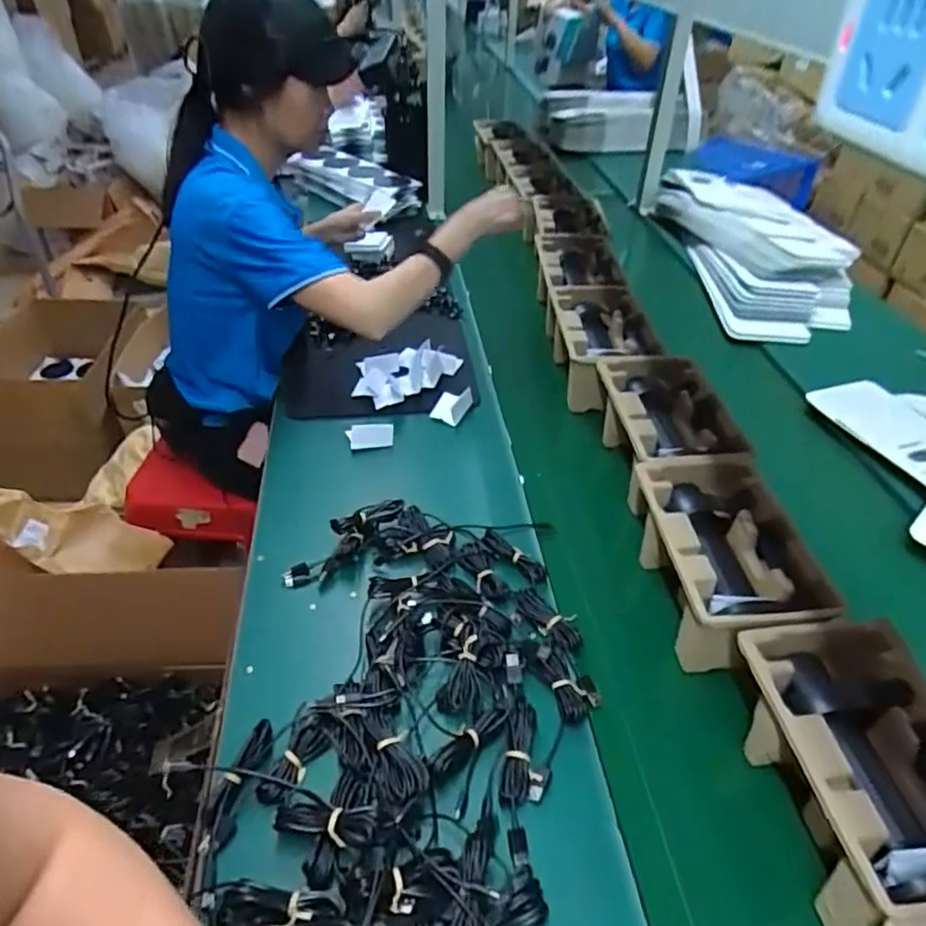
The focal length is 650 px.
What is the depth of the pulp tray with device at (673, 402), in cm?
88.5
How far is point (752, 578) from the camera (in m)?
0.660
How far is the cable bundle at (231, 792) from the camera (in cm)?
55.5
